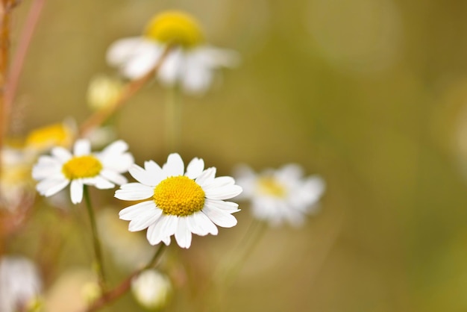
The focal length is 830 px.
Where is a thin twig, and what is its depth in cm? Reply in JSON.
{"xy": [121, 98], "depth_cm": 16.8}
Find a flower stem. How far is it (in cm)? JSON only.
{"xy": [95, 239], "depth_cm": 13.8}
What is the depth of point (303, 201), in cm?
18.5
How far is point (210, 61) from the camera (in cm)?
20.5
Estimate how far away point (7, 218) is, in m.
0.16
